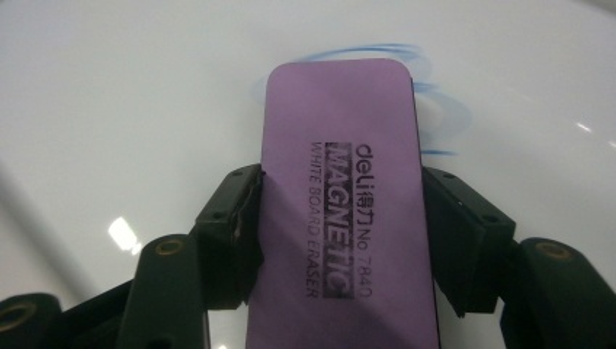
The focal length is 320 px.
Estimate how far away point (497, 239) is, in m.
0.07
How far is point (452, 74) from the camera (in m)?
0.14
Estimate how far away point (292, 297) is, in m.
0.08
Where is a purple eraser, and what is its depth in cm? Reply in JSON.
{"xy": [343, 294], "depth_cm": 7.8}
